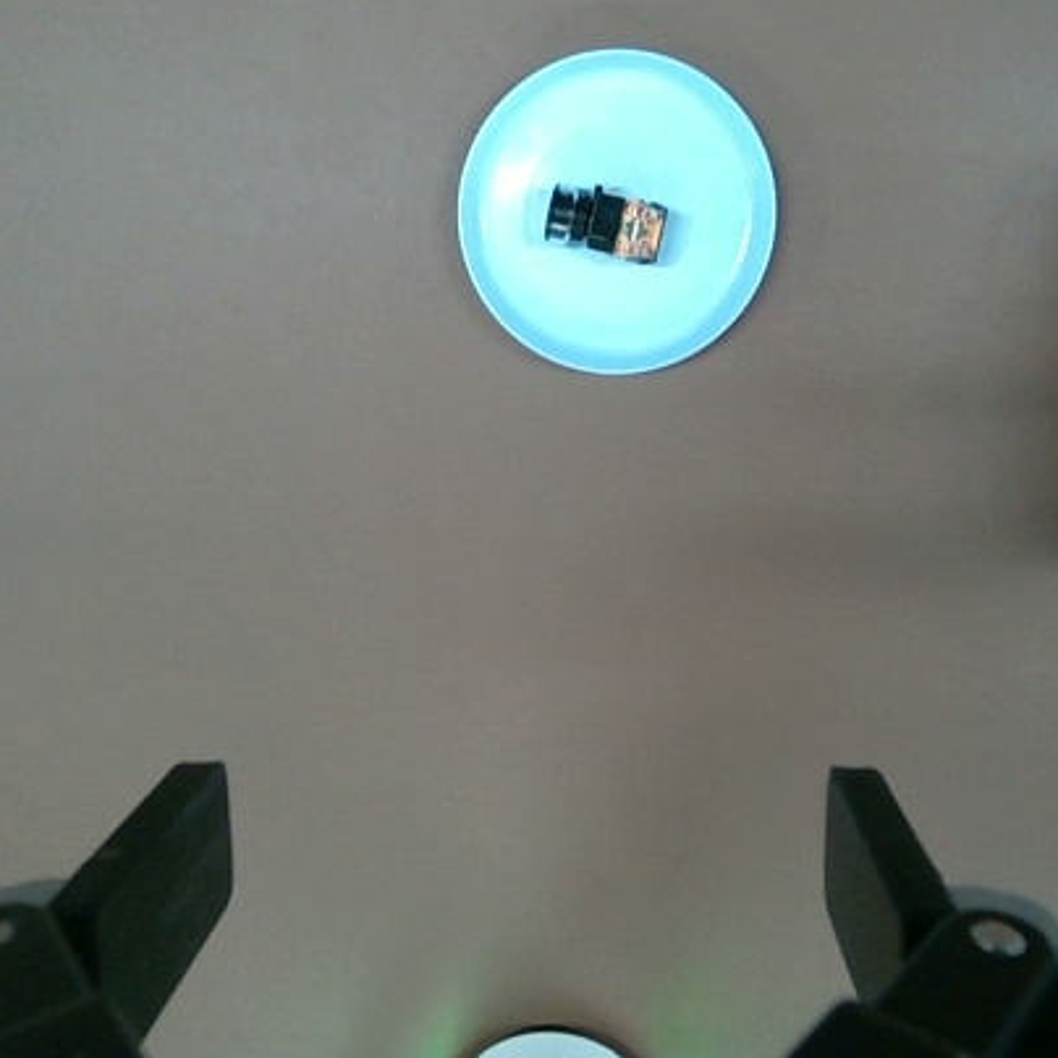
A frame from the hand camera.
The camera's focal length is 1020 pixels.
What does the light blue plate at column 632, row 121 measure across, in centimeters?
about 18.4cm
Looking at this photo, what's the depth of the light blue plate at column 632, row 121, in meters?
about 0.592m
